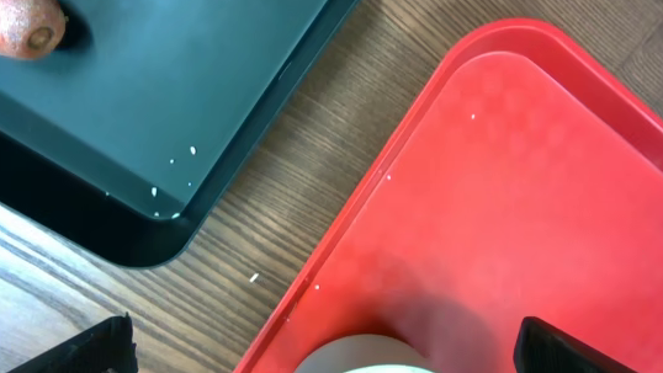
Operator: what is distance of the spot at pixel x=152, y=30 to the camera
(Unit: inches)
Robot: 7.5 inches
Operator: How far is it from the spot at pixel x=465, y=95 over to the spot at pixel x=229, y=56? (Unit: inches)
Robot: 4.9 inches
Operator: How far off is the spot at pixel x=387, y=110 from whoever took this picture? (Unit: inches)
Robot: 8.6 inches
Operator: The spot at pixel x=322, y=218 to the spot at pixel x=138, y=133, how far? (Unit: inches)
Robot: 4.2 inches
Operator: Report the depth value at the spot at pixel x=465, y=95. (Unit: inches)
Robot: 8.6 inches
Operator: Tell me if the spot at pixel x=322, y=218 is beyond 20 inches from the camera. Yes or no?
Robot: no
